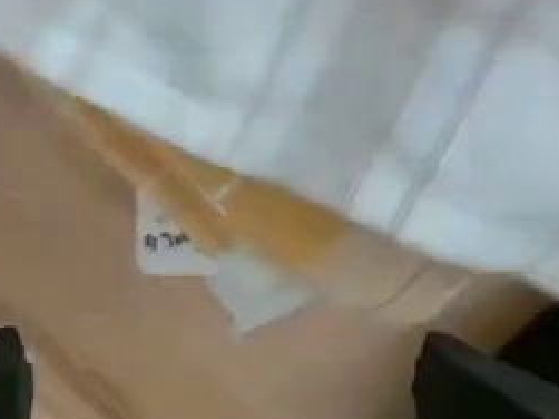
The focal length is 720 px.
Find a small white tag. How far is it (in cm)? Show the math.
Position in the image: (170, 257)
Edge pixels: (141, 268), (182, 227)
Apparent size = √((182 − 141)² + (268 − 227)²) = 58 px
True size ≈ 1.9 cm
Depth = focal length × true size / apparent size = 720 × 1.9 / 58 = 23.6 cm
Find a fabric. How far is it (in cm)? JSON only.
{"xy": [531, 47], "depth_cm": 14.2}
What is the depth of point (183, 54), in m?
0.155
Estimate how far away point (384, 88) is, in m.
0.148
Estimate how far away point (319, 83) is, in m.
0.151
